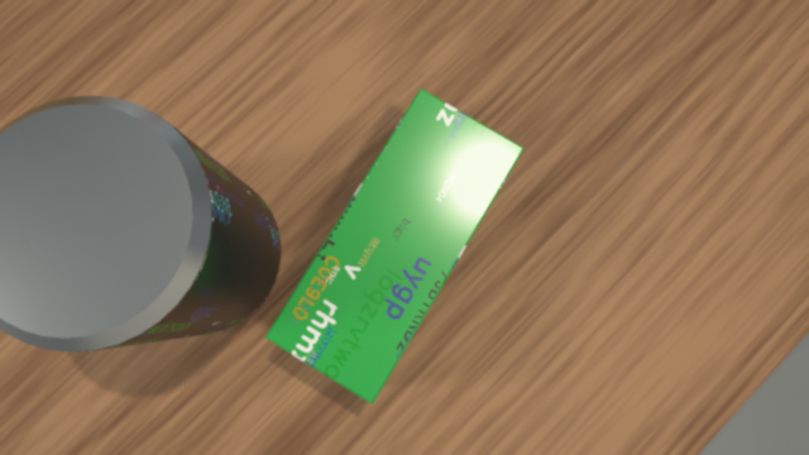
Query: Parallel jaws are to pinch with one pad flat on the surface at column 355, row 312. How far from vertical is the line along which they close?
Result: 0°
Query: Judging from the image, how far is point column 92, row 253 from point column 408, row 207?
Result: 11.0 centimeters
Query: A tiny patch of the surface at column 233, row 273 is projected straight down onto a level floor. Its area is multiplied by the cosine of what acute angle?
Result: 90°
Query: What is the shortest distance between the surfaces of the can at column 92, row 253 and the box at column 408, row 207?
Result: 1.6 centimeters
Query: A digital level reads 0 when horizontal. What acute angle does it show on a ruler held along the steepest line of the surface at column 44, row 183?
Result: 0°
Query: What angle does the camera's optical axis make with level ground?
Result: 82°
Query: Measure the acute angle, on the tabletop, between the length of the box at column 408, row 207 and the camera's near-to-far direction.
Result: 28°
